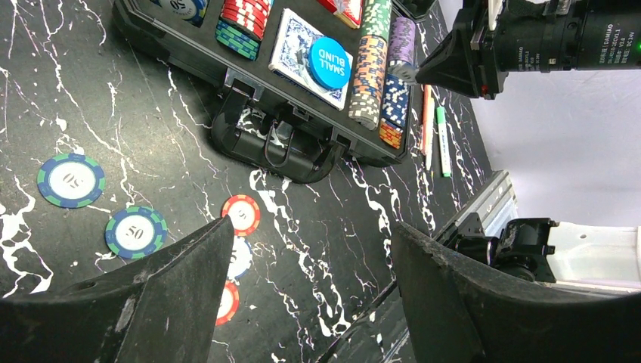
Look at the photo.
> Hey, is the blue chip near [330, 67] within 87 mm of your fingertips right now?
No
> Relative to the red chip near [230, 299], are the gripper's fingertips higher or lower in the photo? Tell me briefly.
In the photo, the gripper's fingertips appear higher than the red chip near [230, 299].
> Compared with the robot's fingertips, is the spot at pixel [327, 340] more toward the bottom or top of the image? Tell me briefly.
The spot at pixel [327, 340] is closer to the bottom edge than the robot's fingertips.
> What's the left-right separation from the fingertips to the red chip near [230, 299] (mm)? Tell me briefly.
For the red chip near [230, 299]: 75 mm to the left.
